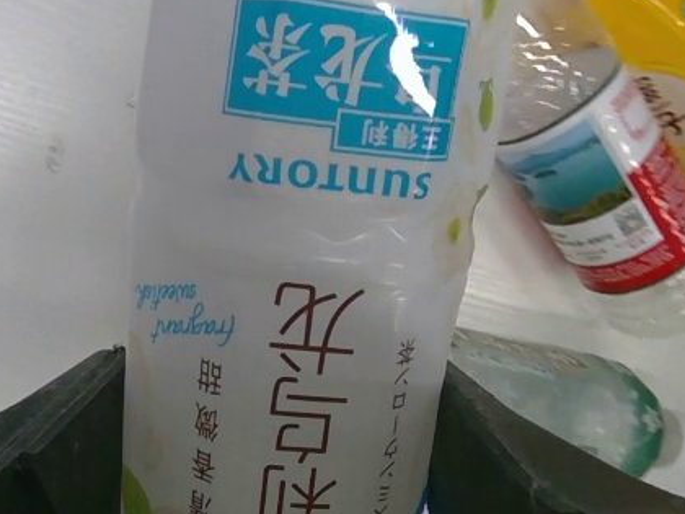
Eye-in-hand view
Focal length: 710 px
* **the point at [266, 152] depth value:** 3.9 inches
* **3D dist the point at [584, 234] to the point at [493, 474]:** 9.4 inches
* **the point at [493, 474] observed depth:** 3.7 inches
